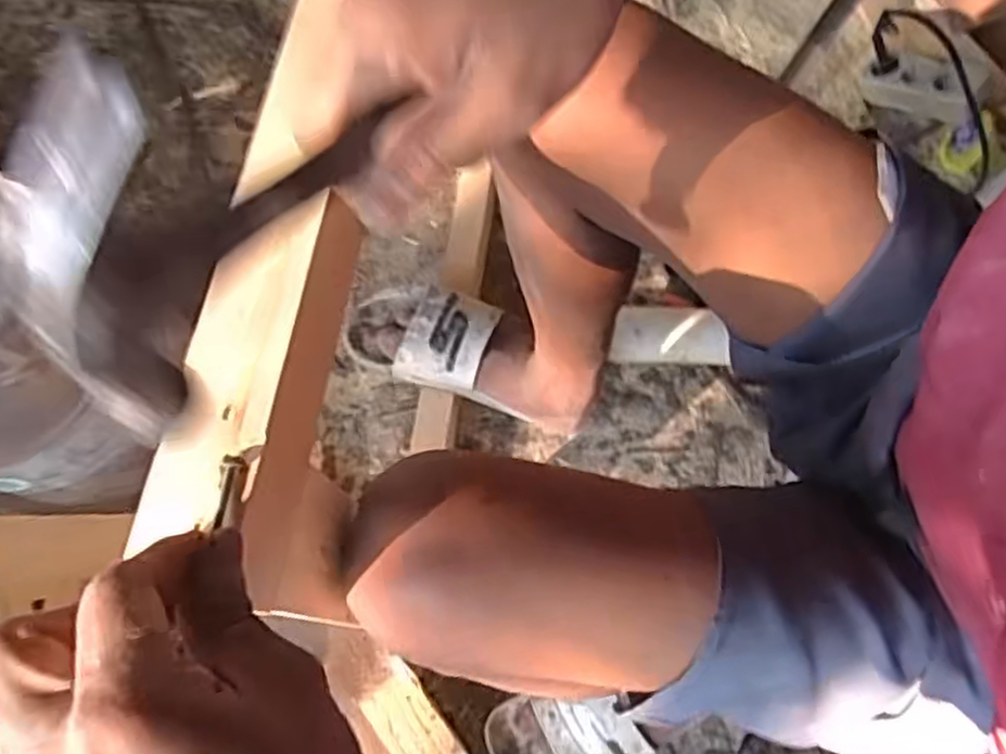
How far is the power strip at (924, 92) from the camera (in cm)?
97.1
